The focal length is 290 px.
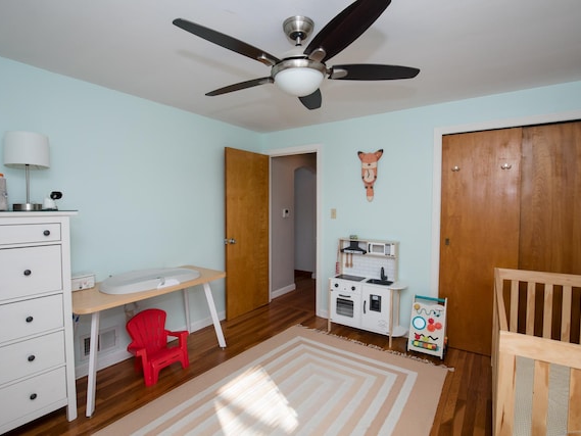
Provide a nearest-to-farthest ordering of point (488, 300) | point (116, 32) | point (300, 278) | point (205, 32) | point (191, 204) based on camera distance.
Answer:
point (205, 32) < point (116, 32) < point (488, 300) < point (191, 204) < point (300, 278)

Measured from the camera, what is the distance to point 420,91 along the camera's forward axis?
2.51 metres

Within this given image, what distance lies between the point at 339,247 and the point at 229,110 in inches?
76.4

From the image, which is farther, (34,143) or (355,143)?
(355,143)

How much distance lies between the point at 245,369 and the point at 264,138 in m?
2.90

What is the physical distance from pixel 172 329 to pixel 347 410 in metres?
1.94

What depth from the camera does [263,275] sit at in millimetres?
3923

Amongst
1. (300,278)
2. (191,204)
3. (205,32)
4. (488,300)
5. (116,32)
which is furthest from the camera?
(300,278)

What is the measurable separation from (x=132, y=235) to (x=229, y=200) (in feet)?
3.64

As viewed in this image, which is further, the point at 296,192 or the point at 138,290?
the point at 296,192

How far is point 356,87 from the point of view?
242cm

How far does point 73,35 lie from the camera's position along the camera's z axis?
1.67 metres

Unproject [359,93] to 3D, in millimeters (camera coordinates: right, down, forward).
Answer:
(608, -1093, 2553)

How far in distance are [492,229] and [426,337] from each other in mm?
1156

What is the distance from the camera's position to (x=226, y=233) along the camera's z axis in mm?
3397

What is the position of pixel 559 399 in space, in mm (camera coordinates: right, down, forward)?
(1240, 840, 1356)

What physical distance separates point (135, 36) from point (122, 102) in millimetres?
1061

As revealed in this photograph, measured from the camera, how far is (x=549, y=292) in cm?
208

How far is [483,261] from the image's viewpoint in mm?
2705

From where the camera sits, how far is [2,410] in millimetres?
1607

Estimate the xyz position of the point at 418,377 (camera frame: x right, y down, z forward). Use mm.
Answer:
(1018, 1273, 2327)

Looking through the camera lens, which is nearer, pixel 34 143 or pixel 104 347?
pixel 34 143

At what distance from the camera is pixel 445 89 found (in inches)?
97.3
